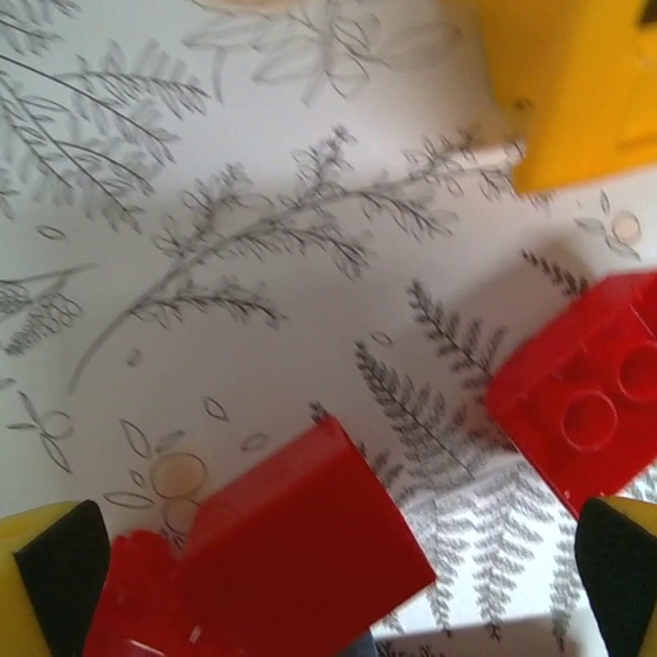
- Tell me the along-axis distance from the gripper's tips to the orange container at (601, 81).
[A] 0.043 m [B] 0.023 m
- [B] 0.023 m
- how far is the red lego at (299, 541) off the gripper centerline, left or right?
- Left by 0.008 m
- Measure the sideways offset of the orange container at (601, 81) from the jaws.
[A] left by 0.041 m [B] right by 0.041 m
- [B] right by 0.041 m
